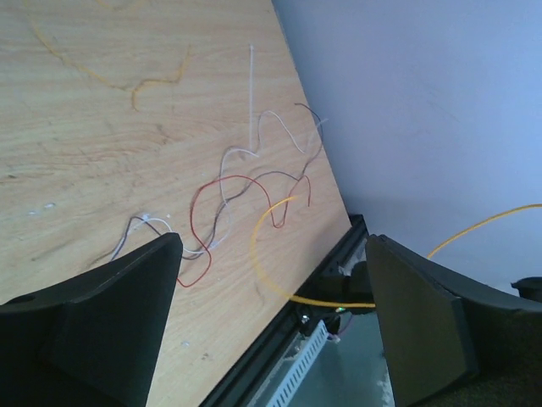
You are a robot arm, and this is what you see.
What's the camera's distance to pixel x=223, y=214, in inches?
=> 20.6
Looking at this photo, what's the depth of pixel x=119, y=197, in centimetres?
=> 39.7
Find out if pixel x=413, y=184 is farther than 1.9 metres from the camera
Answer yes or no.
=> No.
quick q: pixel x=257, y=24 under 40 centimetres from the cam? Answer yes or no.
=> No.
